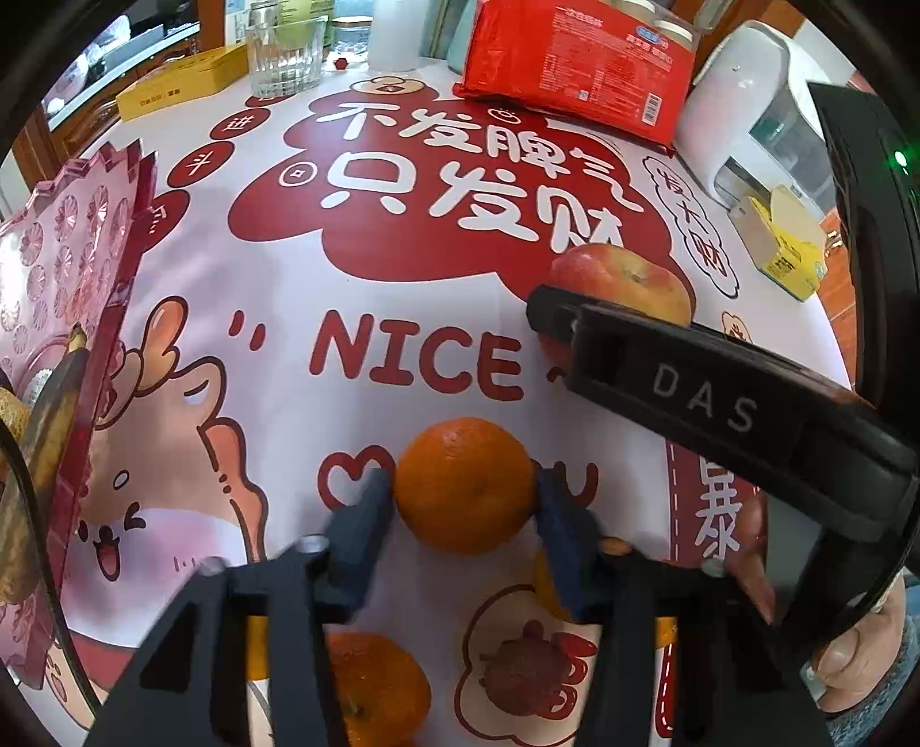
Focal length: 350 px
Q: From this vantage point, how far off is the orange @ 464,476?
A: approximately 10.0 cm
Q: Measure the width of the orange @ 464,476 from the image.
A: approximately 4.4 cm
